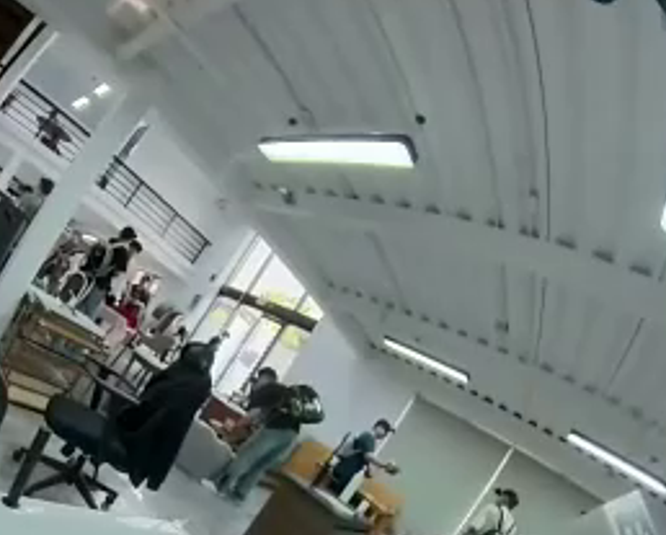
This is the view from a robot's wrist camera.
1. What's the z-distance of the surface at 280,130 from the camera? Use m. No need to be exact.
2.9 m
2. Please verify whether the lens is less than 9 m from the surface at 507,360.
yep
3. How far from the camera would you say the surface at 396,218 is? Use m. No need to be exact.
2.9 m
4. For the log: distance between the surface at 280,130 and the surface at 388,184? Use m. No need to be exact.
0.8 m
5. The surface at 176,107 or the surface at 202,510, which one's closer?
the surface at 202,510
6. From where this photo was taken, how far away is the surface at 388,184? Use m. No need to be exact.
2.8 m
